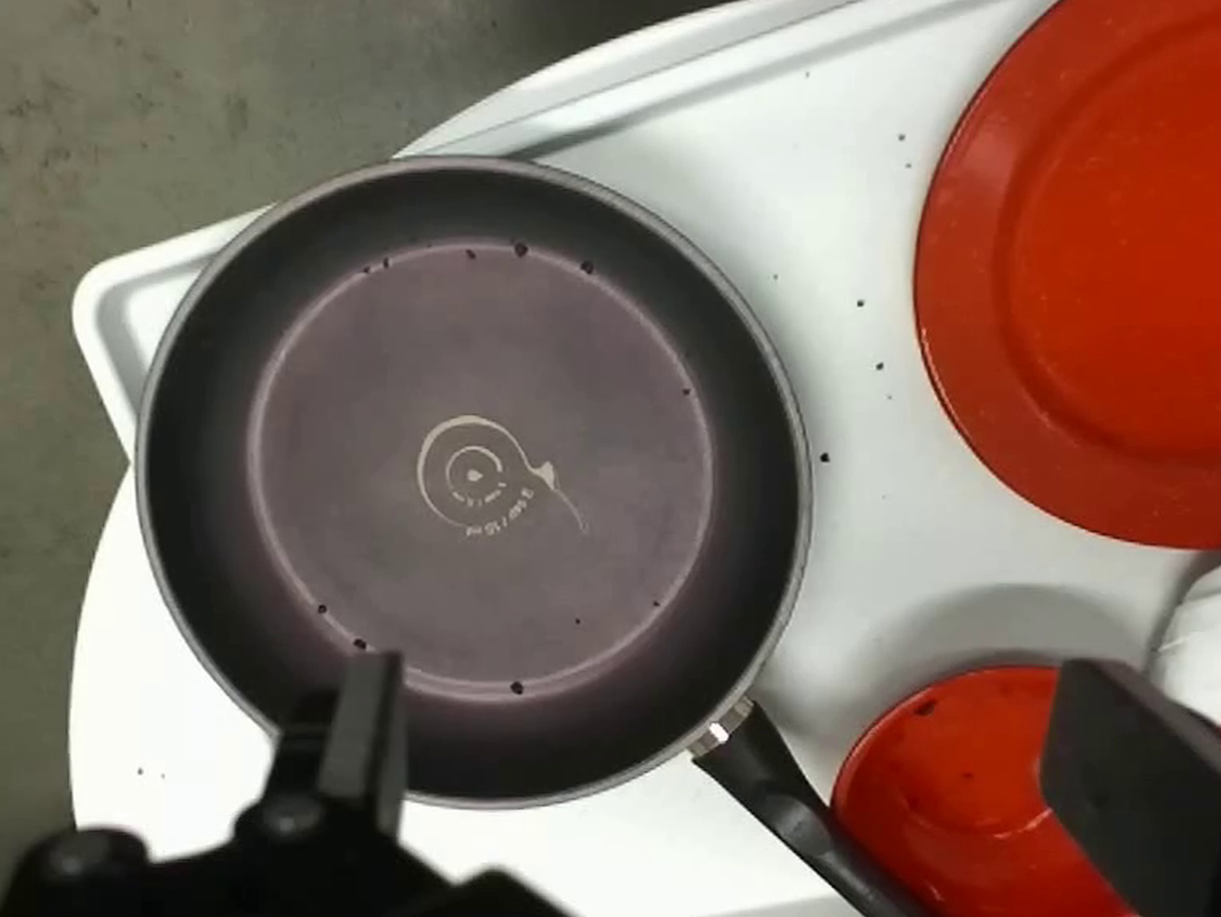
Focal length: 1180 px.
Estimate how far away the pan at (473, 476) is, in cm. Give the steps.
True size: about 29.1 cm
Edge pixels: (504, 805), (684, 243)
Size in pixels = sqrt((684 - 504)^2 + (805 - 243)^2) = 590 px
Depth = focal length * true size / size in pixels = 1180 * 29.1 / 590 = 58.2 cm
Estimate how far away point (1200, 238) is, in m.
0.499
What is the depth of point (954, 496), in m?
0.562
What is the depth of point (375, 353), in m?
0.575
